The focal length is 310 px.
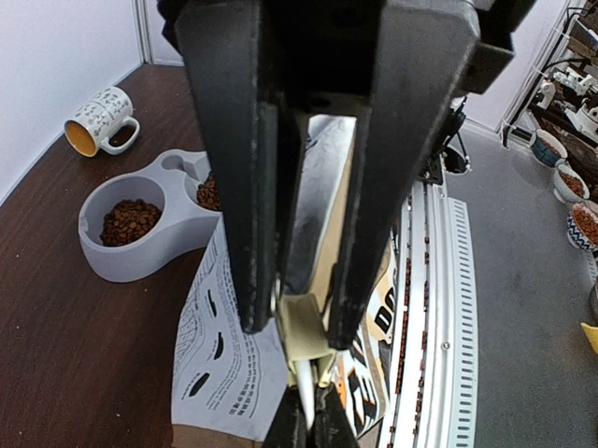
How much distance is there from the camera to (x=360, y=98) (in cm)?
9.4

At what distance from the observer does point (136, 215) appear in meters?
0.393

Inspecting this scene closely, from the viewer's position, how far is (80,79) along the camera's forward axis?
1.762ft

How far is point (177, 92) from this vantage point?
2.051ft

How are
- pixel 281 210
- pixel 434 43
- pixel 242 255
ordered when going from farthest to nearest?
1. pixel 281 210
2. pixel 242 255
3. pixel 434 43

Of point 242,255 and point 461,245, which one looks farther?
point 461,245

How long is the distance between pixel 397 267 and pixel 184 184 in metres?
0.319

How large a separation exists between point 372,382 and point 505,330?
1.152 feet

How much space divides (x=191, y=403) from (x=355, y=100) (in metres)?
0.154

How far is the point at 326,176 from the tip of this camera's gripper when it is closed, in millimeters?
84

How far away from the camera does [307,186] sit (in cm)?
12.4

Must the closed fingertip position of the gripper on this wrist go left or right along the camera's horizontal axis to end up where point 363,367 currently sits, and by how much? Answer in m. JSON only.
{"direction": "right", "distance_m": 0.029}

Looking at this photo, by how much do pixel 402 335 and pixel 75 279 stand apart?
0.448 metres

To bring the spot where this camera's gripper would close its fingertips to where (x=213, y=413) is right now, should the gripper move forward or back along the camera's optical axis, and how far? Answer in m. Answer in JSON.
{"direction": "forward", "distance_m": 0.028}

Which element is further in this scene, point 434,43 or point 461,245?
point 461,245

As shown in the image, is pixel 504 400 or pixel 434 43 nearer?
pixel 434 43

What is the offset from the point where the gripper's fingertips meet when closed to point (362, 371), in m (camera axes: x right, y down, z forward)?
(0.028, 0.019, 0.060)

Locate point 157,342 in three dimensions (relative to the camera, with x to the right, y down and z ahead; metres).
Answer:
(-0.176, 0.127, 0.327)

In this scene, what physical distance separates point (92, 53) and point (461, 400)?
970mm

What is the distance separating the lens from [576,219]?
1.596ft

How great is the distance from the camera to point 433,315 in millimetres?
392

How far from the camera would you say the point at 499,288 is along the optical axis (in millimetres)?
429

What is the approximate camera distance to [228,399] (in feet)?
0.414

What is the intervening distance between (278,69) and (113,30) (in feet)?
2.762

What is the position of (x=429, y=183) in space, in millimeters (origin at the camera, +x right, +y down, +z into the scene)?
(225, -94, 545)

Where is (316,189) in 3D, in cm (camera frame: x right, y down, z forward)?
(0.4, -1.8, 12.4)

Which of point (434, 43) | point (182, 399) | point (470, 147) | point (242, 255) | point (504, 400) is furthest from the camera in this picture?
point (470, 147)
